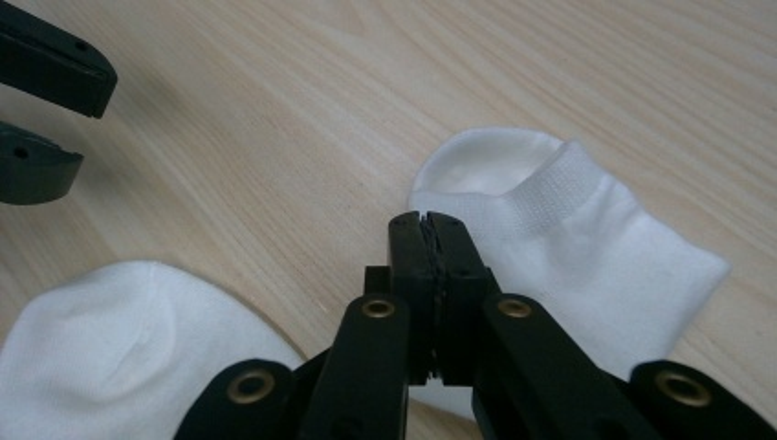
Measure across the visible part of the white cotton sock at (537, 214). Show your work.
Actual size: about 9.2 cm
Endpoints: (447, 142), (683, 331)
Size in the image = sqrt((683 - 447)^2 + (331 - 142)^2) = 302 px
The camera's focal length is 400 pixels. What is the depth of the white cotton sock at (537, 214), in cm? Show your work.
Distance from the camera = focal length * actual size / size in the image = 400 * 9.2 / 302 = 12.2 cm
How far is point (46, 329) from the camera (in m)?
0.121
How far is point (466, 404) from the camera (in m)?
0.102
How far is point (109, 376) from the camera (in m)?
0.118
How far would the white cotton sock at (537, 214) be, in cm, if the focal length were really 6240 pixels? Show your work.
Distance from the camera = focal length * actual size / size in the image = 6240 * 9.2 / 302 = 190.1 cm
